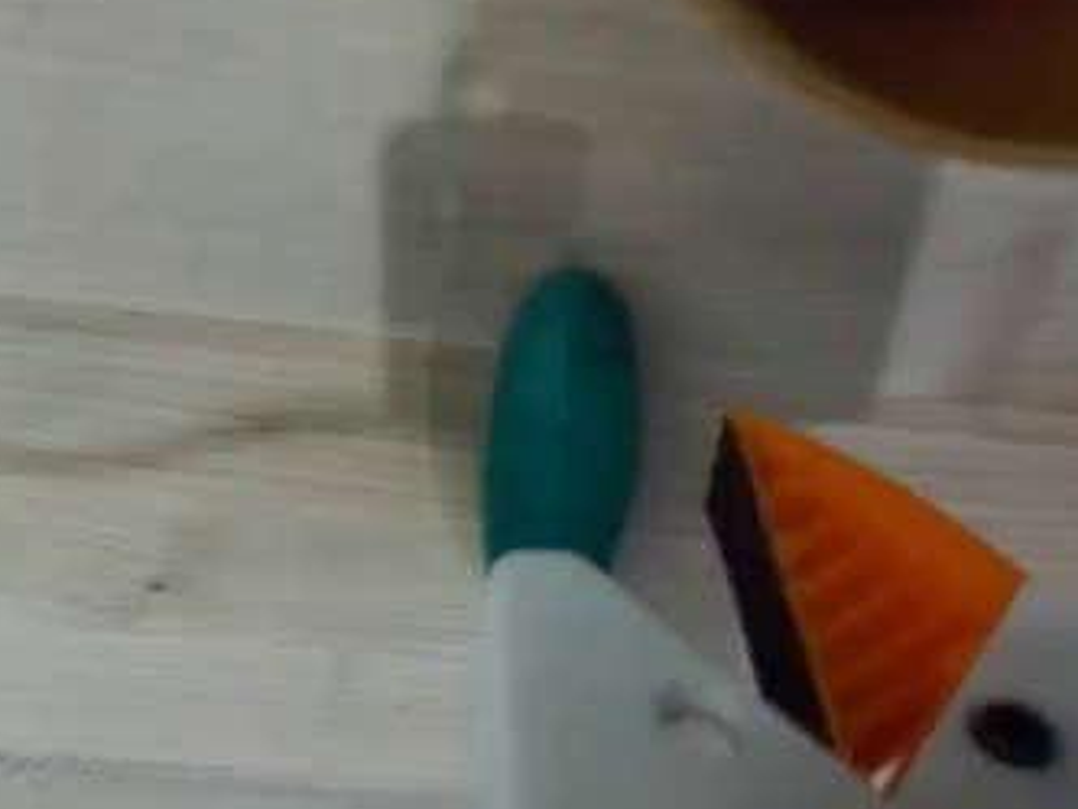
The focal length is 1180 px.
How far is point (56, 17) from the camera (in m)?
0.220
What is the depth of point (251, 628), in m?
0.281
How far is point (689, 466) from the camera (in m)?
0.264
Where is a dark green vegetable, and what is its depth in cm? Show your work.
Position in the image: (563, 407)
Endpoints: (488, 417), (641, 417)
Apparent size = 641 − 488 = 153 px
True size ≈ 3.0 cm
Distance from the camera = focal length × true size / apparent size = 1180 × 3.0 / 153 = 23.1 cm
